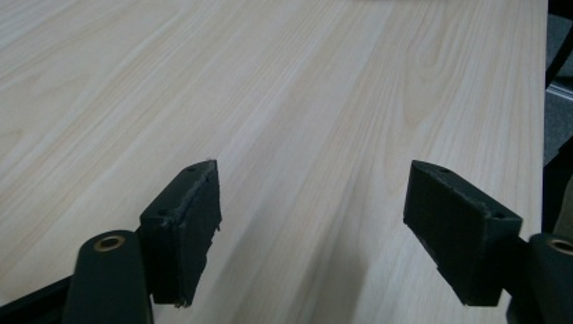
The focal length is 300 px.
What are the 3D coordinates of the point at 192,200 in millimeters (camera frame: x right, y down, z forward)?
(-23, 10, 74)

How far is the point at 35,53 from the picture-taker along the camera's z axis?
0.168 meters

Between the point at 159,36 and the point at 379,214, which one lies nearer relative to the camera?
the point at 379,214

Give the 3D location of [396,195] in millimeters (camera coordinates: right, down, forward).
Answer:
(52, 16, 141)

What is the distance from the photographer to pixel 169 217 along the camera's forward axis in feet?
0.212

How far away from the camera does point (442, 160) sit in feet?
0.498

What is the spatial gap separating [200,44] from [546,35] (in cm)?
23.8

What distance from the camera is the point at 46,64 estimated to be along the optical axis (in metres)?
0.165

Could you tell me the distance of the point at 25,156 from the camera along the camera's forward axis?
0.136m

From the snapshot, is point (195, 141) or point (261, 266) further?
point (195, 141)

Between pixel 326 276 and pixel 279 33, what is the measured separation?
0.148m

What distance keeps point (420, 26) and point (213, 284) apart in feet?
0.675

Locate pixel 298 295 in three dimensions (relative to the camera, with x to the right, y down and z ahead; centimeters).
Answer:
(0.5, 5.2, 11.6)

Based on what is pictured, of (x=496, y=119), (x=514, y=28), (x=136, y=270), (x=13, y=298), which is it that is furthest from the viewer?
(x=514, y=28)

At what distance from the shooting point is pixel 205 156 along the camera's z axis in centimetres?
14.4

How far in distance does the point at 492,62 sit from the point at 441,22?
0.045 meters

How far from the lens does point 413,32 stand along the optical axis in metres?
0.201

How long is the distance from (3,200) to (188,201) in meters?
0.110

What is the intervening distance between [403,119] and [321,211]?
73 mm

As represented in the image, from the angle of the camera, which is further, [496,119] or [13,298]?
[496,119]

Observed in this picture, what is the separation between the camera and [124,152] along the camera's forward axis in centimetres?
14.1

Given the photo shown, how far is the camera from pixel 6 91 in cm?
15.4

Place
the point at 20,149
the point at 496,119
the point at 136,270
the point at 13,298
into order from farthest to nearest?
the point at 496,119 → the point at 20,149 → the point at 13,298 → the point at 136,270
